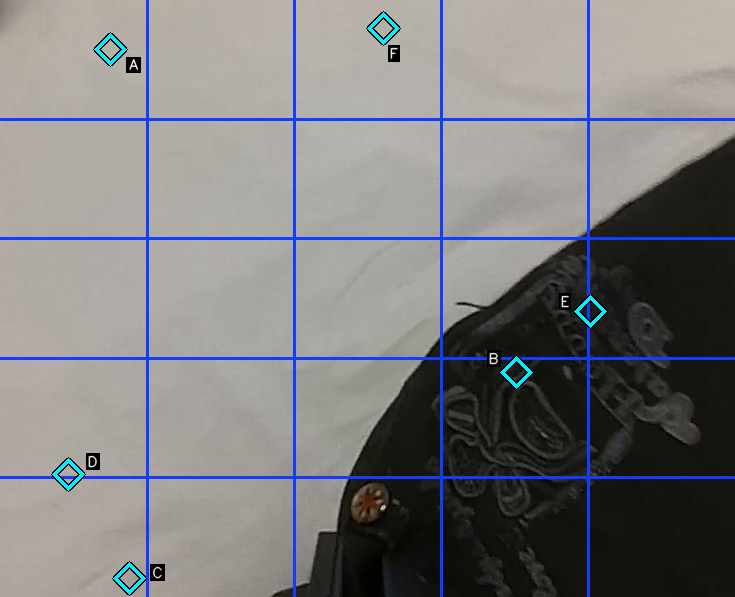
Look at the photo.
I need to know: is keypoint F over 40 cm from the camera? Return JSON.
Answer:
{"value": false}
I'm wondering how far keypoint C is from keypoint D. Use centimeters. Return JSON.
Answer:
{"value_cm": 4.7}
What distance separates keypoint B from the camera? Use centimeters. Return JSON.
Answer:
{"value_cm": 15.4}
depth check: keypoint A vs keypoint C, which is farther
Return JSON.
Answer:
{"value": "keypoint A"}
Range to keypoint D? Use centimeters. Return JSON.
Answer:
{"value_cm": 16.3}
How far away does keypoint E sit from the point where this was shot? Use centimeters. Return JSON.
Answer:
{"value_cm": 16.2}
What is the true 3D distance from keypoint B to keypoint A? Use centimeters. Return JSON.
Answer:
{"value_cm": 31.4}
